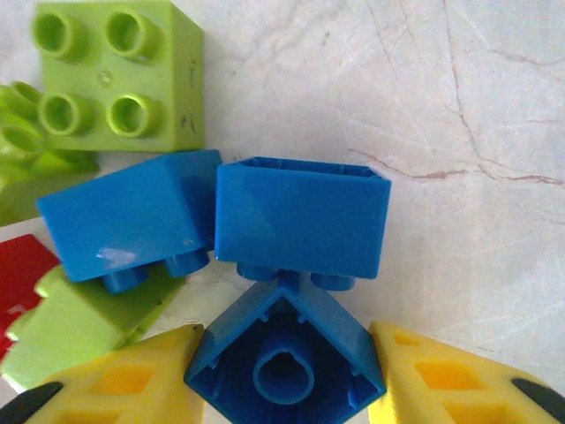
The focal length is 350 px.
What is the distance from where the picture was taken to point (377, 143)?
0.09 meters

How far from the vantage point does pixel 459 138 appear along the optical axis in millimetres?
86

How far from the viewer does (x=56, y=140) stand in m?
0.08

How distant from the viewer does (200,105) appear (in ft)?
0.30

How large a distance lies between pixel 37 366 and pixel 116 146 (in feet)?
0.18

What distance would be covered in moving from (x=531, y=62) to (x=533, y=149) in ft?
0.07

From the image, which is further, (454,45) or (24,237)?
(24,237)

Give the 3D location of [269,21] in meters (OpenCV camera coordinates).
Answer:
(-0.002, -0.048, 0.086)

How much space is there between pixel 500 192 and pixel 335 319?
53 mm

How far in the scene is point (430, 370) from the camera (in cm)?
7.0

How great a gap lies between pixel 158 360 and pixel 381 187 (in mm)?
57

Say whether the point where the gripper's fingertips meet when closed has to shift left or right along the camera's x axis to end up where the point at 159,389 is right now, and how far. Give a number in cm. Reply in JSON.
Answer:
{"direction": "left", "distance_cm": 2.3}

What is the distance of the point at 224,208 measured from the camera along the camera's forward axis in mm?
65

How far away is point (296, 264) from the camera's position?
6.5 centimetres

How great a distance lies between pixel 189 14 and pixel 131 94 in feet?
0.11

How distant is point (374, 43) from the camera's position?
0.276 feet

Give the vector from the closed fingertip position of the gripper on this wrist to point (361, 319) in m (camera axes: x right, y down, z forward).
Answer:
(0.022, -0.005, 0.007)

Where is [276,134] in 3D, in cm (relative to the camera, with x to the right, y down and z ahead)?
(0.0, -2.1, 9.2)

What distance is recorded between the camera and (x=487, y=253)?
90 mm

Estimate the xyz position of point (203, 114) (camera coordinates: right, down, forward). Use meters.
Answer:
(-0.020, -0.026, 0.093)

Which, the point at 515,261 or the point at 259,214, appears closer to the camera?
the point at 259,214

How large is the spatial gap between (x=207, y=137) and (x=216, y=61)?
0.065 feet

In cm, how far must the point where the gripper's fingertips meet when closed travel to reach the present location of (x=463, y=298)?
5.0
